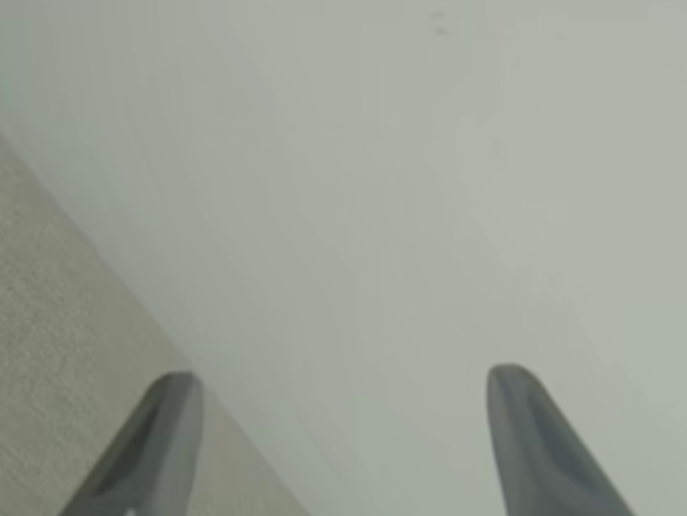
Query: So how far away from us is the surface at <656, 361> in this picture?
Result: 726 mm
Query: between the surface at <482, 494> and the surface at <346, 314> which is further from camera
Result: the surface at <482, 494>
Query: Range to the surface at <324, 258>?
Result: 631 mm
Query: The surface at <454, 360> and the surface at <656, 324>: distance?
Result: 205 mm
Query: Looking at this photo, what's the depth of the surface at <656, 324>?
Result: 703 mm
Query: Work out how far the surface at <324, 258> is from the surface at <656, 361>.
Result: 367 mm
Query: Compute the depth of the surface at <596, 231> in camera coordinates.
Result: 645 mm
